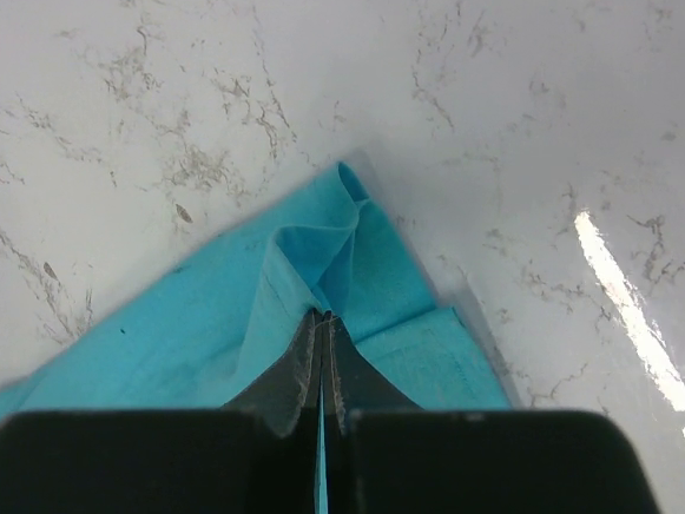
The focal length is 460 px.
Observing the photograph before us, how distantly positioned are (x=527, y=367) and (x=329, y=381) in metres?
0.13

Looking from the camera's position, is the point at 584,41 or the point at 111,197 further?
the point at 111,197

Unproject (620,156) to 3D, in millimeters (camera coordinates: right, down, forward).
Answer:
(100, -36, 168)

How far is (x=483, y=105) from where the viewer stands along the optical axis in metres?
0.18

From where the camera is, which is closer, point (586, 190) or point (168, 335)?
point (586, 190)

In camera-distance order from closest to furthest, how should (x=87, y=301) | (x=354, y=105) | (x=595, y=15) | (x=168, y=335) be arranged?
(x=595, y=15), (x=354, y=105), (x=168, y=335), (x=87, y=301)

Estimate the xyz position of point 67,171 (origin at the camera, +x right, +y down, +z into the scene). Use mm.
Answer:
(-172, -53, 281)

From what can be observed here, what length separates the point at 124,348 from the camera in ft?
0.92

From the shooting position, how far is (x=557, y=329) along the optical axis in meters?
0.19

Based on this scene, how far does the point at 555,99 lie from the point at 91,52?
0.24 metres

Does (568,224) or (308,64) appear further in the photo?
(308,64)

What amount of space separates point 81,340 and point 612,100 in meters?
0.32

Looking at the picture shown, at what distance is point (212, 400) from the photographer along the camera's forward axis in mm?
263

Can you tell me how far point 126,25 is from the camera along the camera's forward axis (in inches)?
9.64

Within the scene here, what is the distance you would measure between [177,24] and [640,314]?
247 millimetres

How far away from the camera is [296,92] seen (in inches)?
8.36

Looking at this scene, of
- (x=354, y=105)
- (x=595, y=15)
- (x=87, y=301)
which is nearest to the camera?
(x=595, y=15)

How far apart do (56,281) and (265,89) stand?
204 mm

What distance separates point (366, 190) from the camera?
20.7 centimetres

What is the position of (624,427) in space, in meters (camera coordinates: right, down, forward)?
(0.112, 0.067, 0.183)

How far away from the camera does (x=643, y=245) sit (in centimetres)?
17.0

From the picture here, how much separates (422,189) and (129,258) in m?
0.18

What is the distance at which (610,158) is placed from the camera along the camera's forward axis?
16.9 cm
